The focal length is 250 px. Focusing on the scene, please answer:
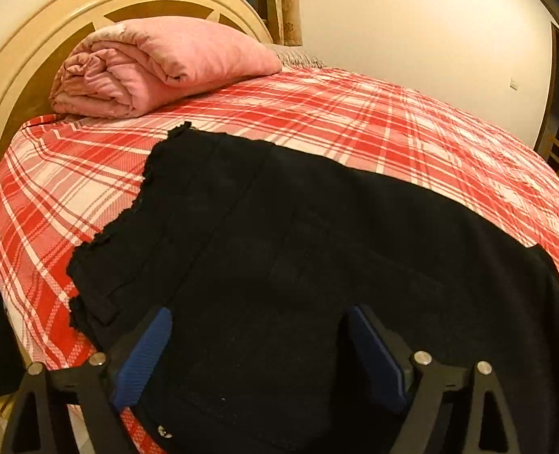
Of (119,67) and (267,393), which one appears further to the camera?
(119,67)

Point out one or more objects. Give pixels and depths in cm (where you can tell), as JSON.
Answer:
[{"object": "cream headboard", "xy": [3, 86]}, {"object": "folded pink quilt", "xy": [160, 62], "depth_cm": 30.3}]

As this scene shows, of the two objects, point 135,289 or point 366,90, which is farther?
point 366,90

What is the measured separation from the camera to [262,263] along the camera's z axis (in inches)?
4.55

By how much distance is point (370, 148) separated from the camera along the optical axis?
28.0cm

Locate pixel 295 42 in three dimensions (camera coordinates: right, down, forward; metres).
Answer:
(0.142, -1.294, 1.382)

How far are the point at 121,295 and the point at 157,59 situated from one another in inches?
15.24

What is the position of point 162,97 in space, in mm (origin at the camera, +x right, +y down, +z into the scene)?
(-201, -234, 359)

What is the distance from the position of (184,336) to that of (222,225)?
0.060 meters

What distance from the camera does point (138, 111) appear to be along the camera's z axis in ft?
1.130

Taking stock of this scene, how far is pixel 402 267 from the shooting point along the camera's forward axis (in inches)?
4.58

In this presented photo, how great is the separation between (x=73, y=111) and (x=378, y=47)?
1.851m

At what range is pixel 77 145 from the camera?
0.283 meters

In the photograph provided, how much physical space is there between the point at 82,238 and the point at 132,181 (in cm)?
7.5

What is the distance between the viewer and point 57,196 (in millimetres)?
197

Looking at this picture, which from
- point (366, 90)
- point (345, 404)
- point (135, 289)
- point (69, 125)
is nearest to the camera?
point (345, 404)

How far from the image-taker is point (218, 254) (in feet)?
0.384

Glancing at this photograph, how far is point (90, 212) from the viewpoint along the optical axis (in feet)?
0.580
